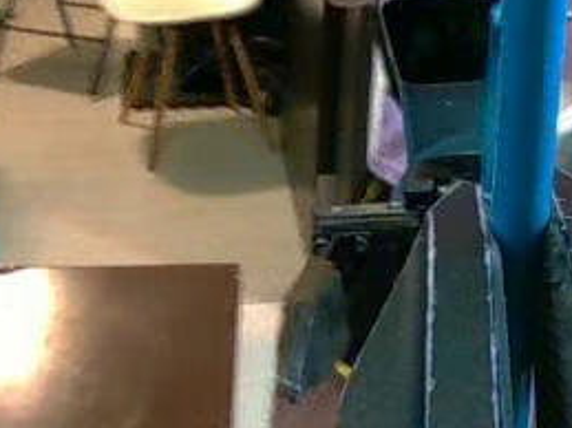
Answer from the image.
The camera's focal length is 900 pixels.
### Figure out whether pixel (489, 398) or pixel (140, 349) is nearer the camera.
Pixel (489, 398), by the look of it.

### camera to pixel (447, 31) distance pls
The depth is 0.261 m.

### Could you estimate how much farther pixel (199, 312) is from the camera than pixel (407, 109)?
0.425 m more distance.

